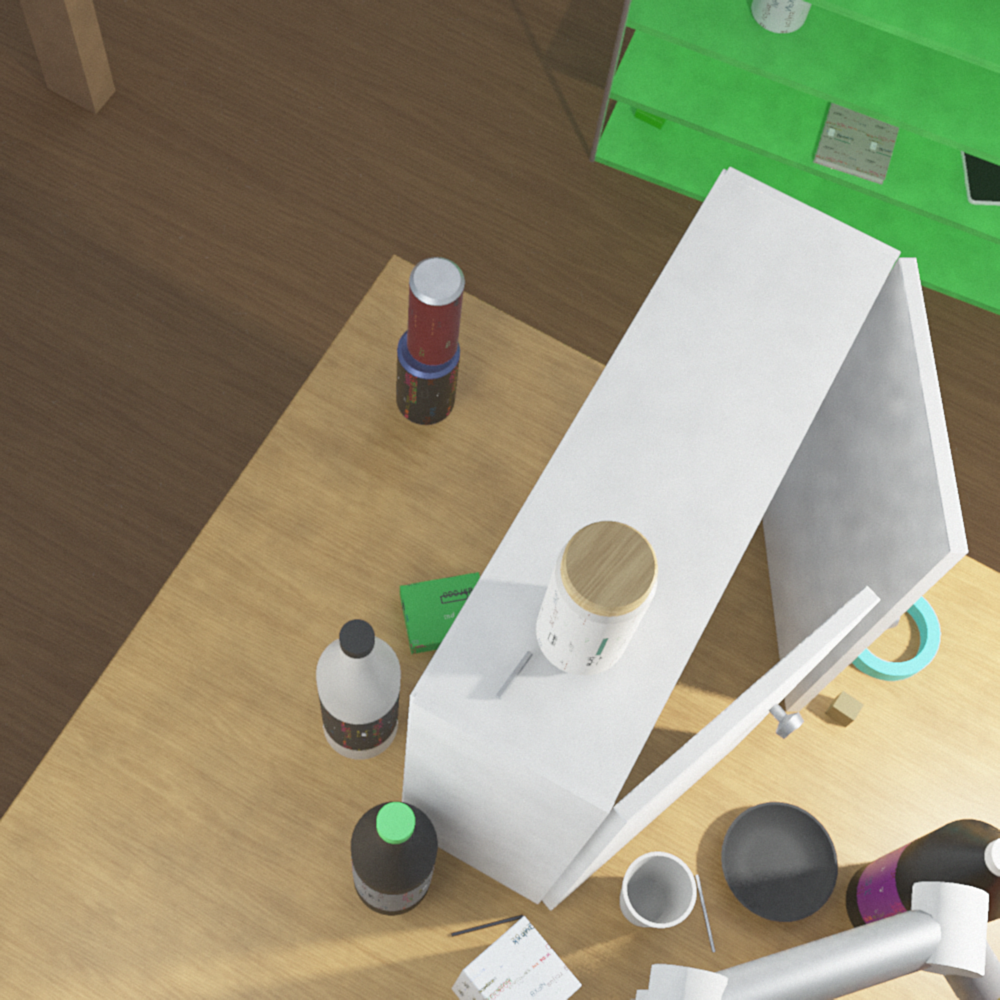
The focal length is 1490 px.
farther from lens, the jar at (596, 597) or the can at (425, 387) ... The can
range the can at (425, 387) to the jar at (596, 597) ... 0.68 m
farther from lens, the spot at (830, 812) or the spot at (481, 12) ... The spot at (481, 12)
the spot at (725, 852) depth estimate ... 1.48 m
